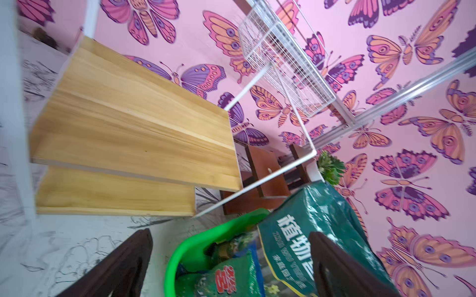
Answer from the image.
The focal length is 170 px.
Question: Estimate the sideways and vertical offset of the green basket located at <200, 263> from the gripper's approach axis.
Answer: 0.070 m to the left, 0.329 m down.

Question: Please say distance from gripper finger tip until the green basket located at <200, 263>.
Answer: About 0.379 m.

